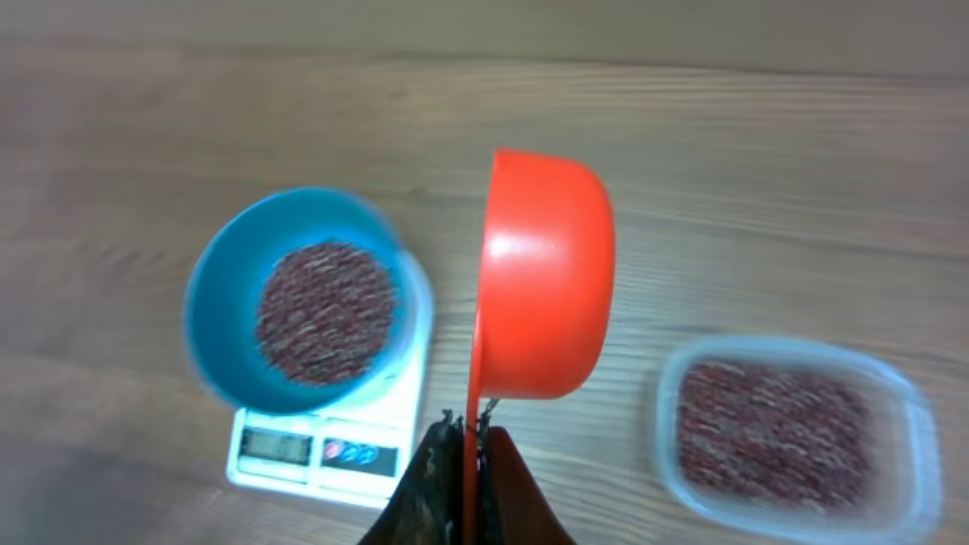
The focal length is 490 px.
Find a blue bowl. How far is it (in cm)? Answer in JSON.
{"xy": [297, 218], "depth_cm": 39.8}
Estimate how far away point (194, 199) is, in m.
0.512
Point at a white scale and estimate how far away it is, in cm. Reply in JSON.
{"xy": [330, 453], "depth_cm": 39.9}
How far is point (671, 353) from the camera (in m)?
0.402
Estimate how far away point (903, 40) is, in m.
0.453
